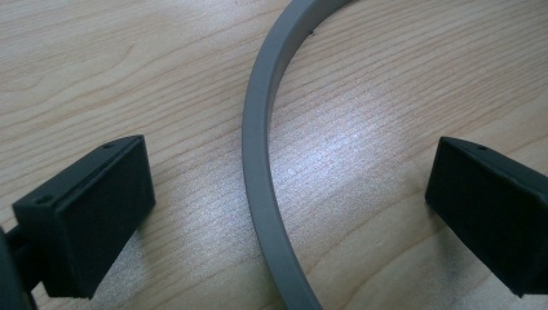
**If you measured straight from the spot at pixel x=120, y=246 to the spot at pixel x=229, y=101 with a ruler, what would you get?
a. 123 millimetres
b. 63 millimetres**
b.

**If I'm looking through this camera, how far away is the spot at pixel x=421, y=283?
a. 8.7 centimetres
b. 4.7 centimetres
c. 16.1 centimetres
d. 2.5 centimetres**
a.

